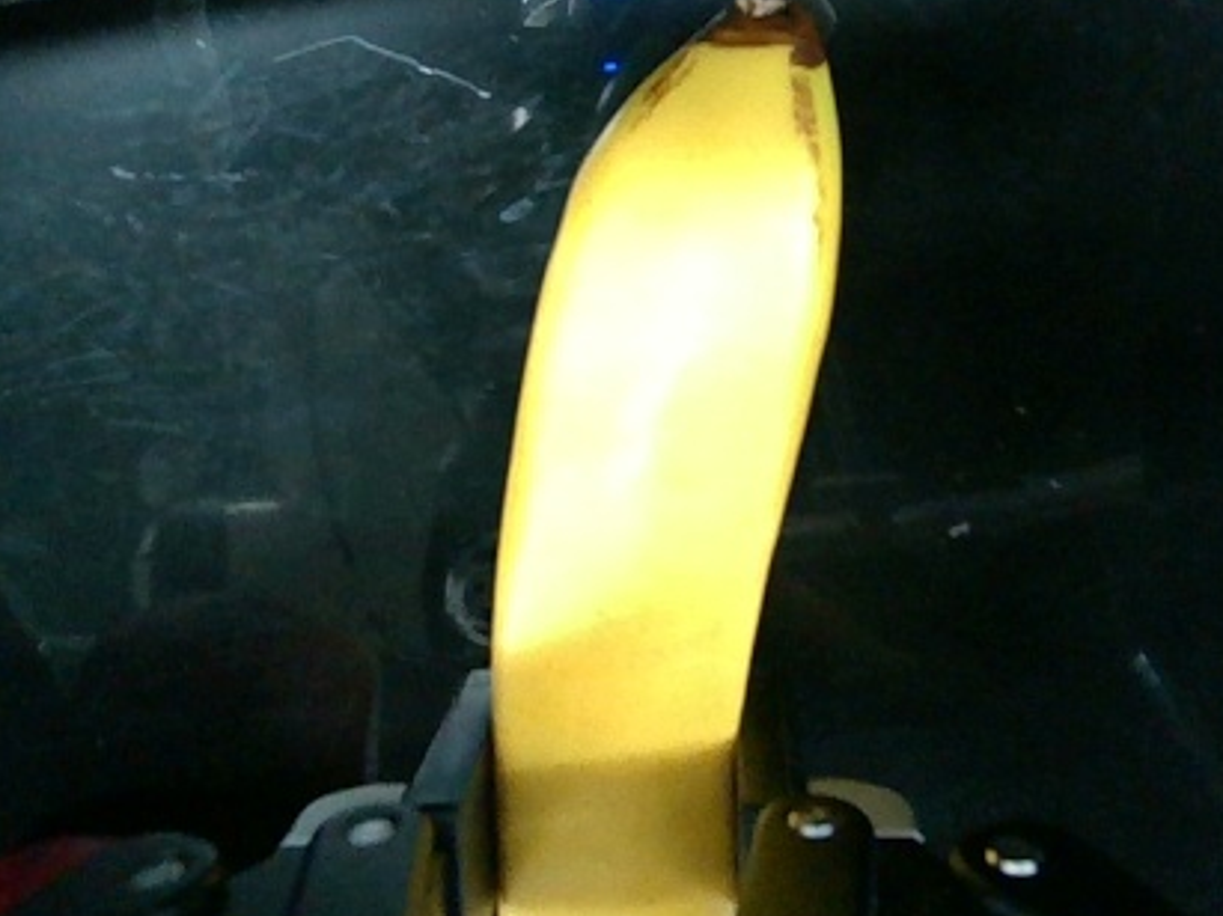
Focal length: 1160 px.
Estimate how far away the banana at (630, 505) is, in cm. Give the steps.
Real size ≈ 3.2 cm
Edges: (508, 486), (778, 529)
Size in the image = √((778 - 508)² + (529 - 486)²) = 273 px
Depth = focal length · real size / size in the image = 1160 · 3.2 / 273 = 13.6 cm
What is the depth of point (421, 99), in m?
0.172
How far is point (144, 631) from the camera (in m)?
0.199
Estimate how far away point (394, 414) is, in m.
0.188
